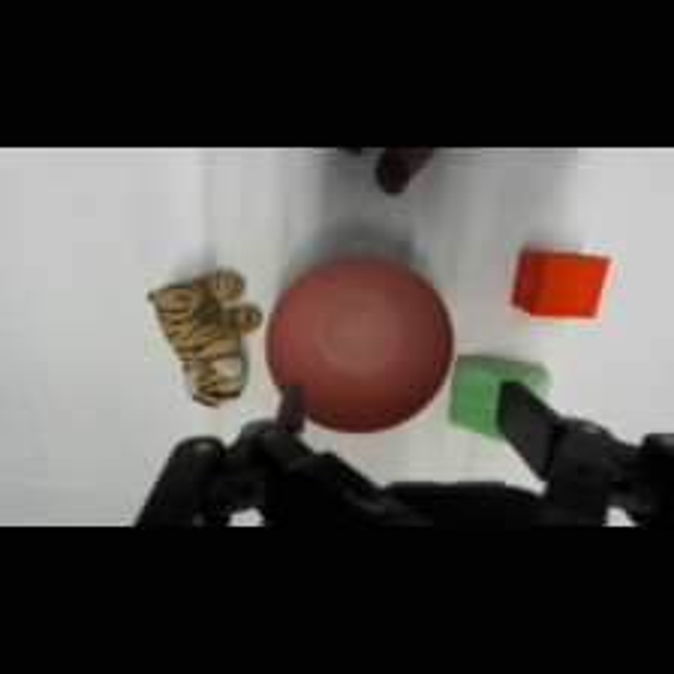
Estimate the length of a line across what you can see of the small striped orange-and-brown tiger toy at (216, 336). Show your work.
Physical size ≈ 8.5 cm
Edge pixels: (179, 352), (259, 318)
Apparent size = √((259 - 179)² + (352 - 318)²) = 87 px
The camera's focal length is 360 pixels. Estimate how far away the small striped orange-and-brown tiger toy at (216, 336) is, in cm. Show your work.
Depth = focal length · physical size / apparent size = 360 · 8.5 / 87 = 35.2 cm
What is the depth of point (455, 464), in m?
0.450
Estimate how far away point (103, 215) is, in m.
0.368
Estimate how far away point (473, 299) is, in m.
0.388
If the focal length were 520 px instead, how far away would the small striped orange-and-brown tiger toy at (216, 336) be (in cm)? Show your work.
Depth = focal length · physical size / apparent size = 520 · 8.5 / 87 = 50.8 cm
